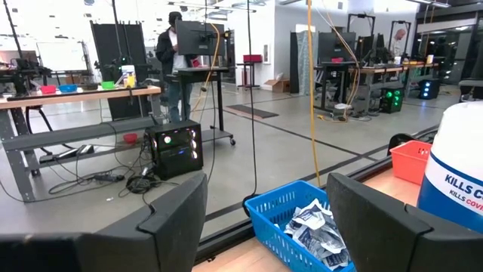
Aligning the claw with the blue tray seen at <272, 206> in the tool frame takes 32 mm right and 159 mm down.
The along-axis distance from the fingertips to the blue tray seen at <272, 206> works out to 204 mm.
